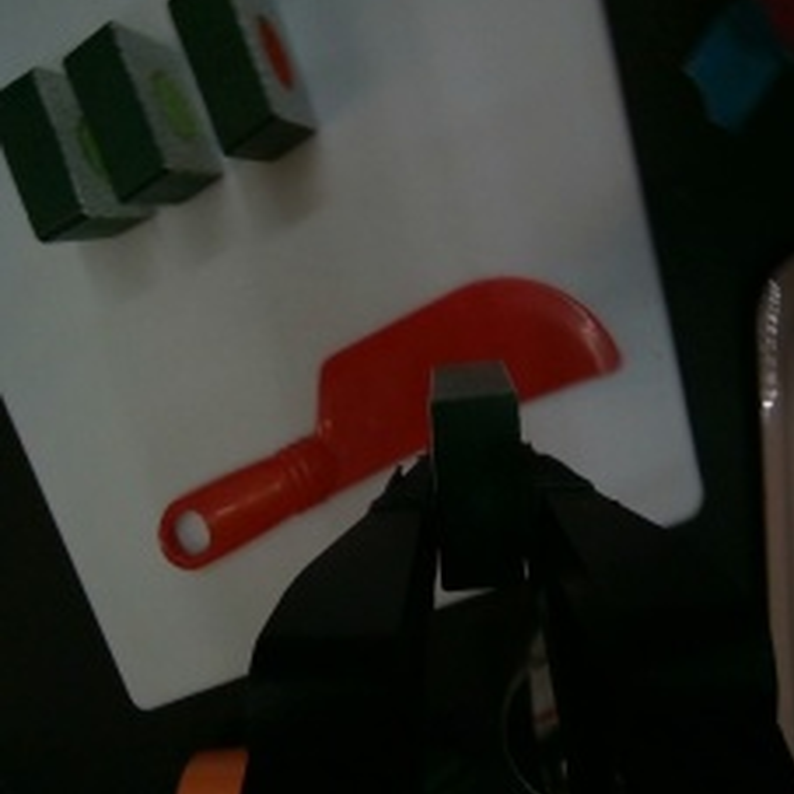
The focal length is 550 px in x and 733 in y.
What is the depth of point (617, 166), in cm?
20.3
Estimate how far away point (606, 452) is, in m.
0.225
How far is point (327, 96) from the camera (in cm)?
21.1
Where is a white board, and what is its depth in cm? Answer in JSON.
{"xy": [473, 124], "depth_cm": 20.6}
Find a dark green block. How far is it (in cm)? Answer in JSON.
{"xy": [232, 33], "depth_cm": 18.3}
